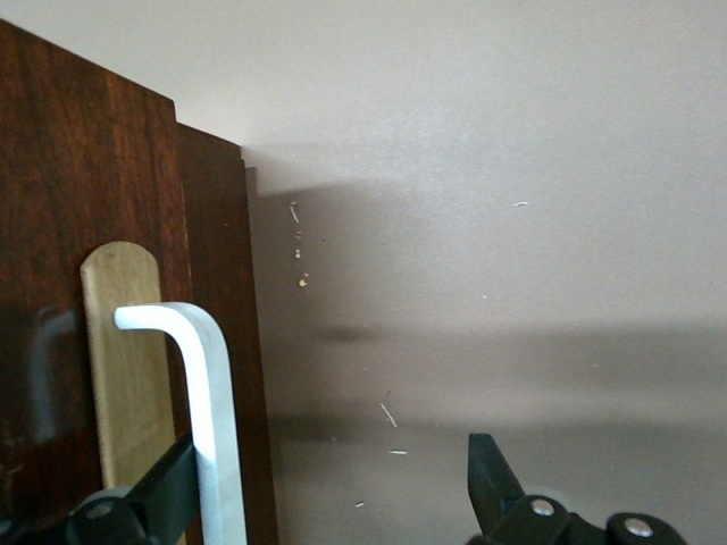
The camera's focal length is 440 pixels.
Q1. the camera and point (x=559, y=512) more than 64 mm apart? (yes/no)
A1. yes

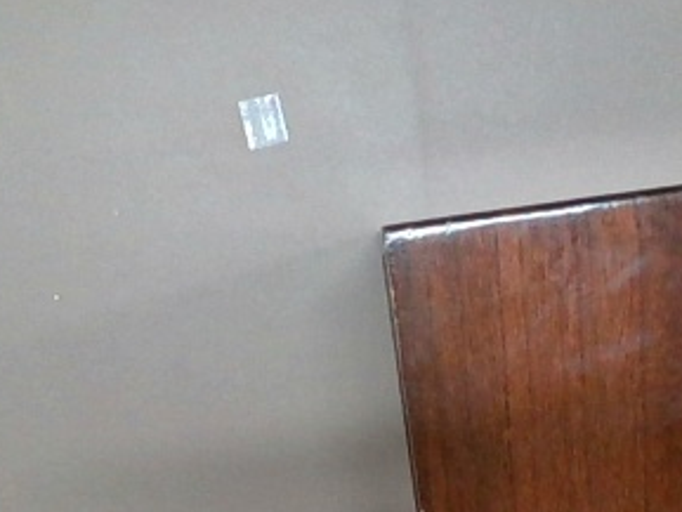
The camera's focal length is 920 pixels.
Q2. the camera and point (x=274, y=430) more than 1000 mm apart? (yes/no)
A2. no

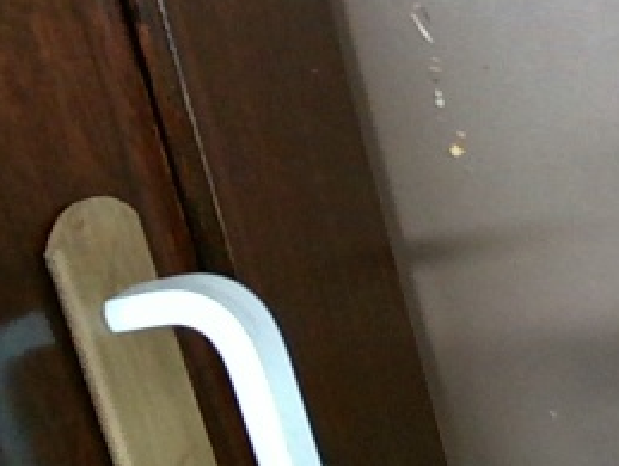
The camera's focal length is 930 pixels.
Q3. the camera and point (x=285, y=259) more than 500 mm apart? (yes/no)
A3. no

